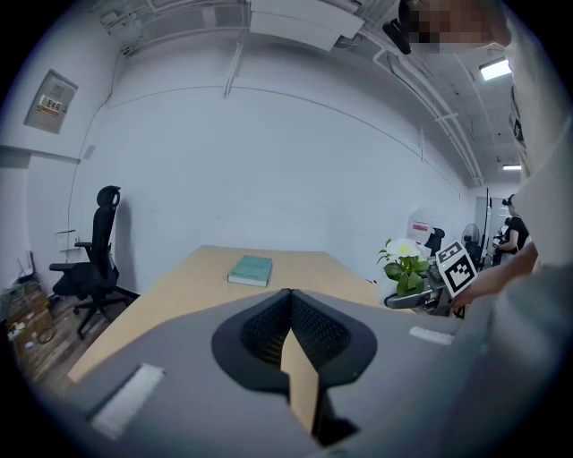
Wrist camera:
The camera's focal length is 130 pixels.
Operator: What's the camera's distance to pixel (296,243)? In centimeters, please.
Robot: Looks like 111.7 cm.
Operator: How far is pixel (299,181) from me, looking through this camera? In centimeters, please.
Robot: Maybe 104.8 cm.
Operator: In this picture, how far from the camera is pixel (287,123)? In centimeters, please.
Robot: It's 95.8 cm away.
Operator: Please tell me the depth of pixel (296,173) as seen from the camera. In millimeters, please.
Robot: Close to 1034 mm.
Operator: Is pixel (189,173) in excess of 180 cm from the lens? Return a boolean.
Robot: False
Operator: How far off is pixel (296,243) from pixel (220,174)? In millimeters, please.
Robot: Around 811 mm.
